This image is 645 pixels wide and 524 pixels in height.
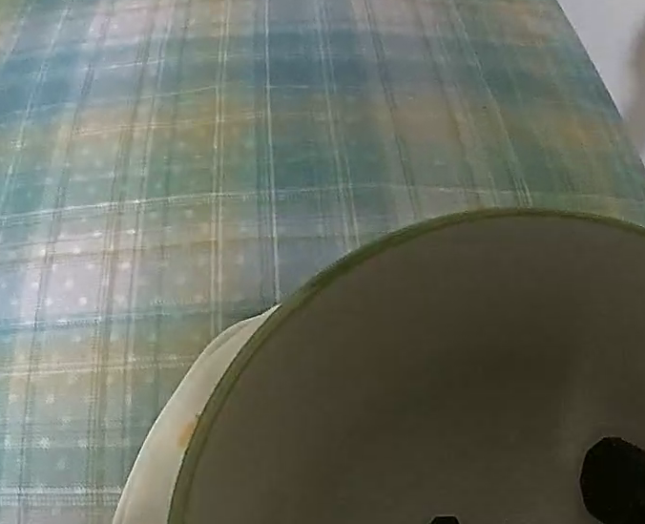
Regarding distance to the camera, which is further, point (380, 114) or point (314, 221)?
point (380, 114)

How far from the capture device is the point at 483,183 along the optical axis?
0.272m

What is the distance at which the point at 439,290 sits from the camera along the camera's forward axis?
4.22 inches

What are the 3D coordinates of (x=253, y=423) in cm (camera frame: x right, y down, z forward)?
(-1.1, 2.5, 8.8)

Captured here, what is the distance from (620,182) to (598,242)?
212 mm

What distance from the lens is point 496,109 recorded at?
11.96 inches

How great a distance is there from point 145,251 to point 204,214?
0.100ft

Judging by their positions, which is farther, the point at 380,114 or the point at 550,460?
the point at 380,114

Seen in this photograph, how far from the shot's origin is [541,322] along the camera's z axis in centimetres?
11.4

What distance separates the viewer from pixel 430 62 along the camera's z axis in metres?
0.321

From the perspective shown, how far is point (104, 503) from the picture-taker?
18.4 centimetres

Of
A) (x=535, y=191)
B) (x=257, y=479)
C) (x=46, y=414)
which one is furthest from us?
(x=535, y=191)

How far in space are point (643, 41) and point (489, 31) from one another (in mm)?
469

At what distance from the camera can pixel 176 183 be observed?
0.858 feet

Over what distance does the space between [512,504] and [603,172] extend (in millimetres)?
223

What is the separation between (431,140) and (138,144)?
5.62 inches

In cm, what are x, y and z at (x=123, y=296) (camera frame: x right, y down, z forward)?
(-8.1, 1.2, 22.9)

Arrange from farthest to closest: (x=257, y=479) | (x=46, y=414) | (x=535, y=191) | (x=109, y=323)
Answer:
(x=535, y=191) → (x=109, y=323) → (x=46, y=414) → (x=257, y=479)

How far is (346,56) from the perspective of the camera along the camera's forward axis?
1.044ft

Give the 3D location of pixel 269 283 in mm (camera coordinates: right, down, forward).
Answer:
(-21, 9, 235)

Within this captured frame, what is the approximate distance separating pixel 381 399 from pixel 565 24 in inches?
14.15

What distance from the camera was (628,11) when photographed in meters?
0.623

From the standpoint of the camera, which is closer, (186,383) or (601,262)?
(601,262)
